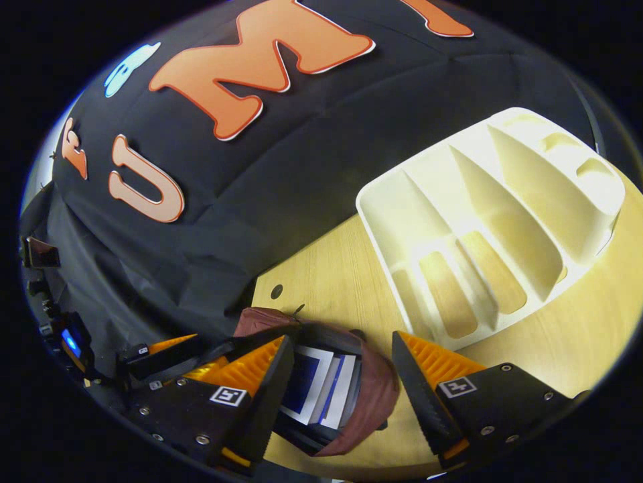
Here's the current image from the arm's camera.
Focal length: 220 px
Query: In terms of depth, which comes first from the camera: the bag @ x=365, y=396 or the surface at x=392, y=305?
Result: The bag @ x=365, y=396.
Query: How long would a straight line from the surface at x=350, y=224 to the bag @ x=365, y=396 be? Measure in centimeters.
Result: Approximately 46.6 centimeters.
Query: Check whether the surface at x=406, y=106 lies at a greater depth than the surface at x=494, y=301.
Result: Yep.
